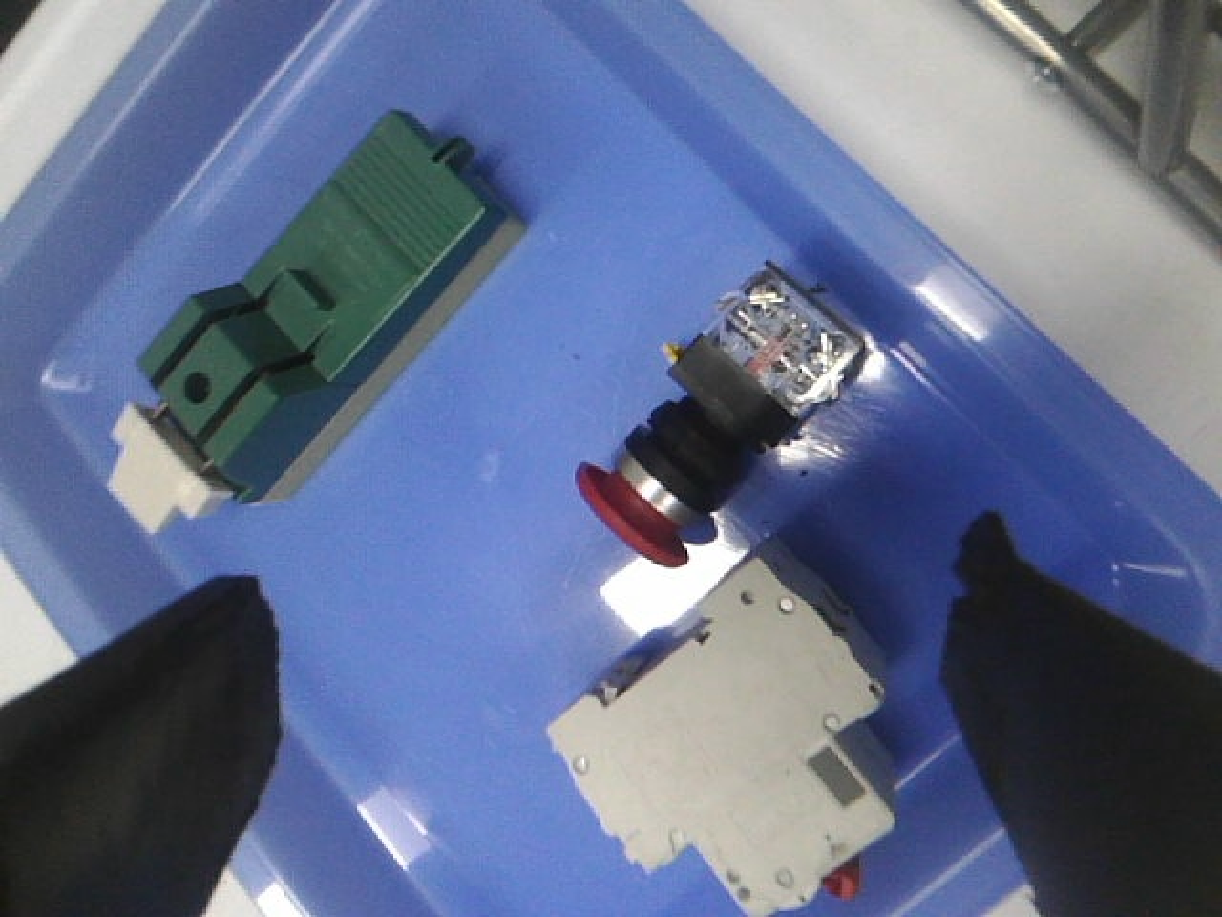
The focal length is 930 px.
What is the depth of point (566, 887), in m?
0.281
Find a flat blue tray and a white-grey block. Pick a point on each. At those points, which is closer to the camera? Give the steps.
Flat blue tray: at (480, 574), depth ~ 28.8 cm
White-grey block: at (736, 749), depth ~ 22.8 cm
Depths: 22.8 < 28.8
Closer to the camera: white-grey block
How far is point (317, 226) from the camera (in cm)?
26.9
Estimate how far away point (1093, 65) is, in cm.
22.3
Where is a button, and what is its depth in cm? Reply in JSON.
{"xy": [711, 425], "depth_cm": 23.7}
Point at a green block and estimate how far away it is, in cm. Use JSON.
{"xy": [325, 306], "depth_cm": 26.4}
